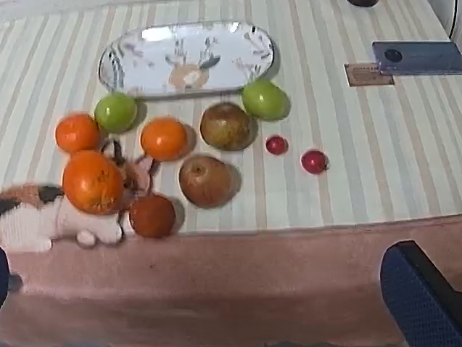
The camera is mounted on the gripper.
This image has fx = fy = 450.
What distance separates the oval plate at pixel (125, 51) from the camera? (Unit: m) 0.745 metres.
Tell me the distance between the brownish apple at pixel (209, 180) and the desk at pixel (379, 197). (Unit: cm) 21.9 centimetres.
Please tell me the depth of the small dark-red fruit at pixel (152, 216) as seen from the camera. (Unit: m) 0.509 metres.
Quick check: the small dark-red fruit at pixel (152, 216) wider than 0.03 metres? Yes.
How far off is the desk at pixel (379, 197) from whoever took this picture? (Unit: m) 0.530 metres.
